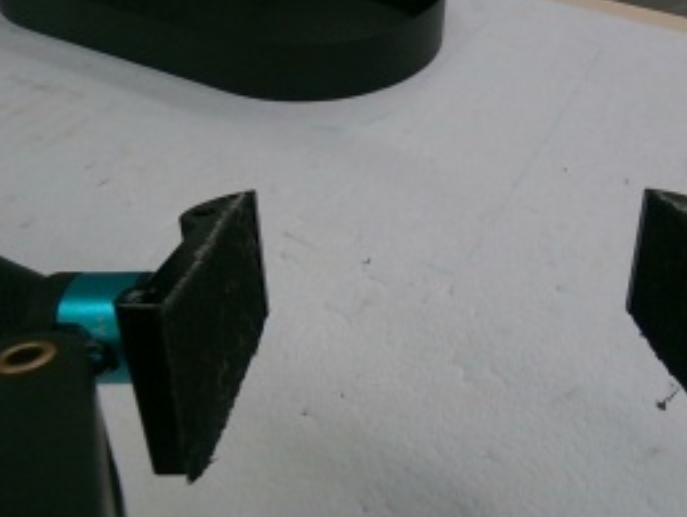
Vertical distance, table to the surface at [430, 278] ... 0.0in
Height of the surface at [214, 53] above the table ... 0.8in
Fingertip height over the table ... 2.6in
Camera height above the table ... 5.9in
